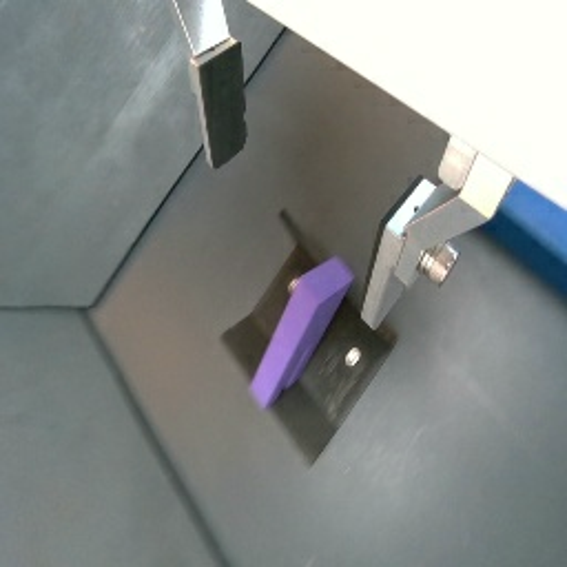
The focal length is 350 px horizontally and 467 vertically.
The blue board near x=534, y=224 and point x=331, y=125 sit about 20 cm from each other.
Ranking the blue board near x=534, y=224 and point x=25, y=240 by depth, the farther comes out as point x=25, y=240.
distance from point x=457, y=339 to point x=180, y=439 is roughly 28 cm
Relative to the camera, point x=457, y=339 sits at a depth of 30 cm.
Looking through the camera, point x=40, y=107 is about 35 cm away.
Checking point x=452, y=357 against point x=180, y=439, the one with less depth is point x=452, y=357.
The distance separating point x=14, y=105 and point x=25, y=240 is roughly 11 cm.
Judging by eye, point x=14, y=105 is 34 cm from the camera.
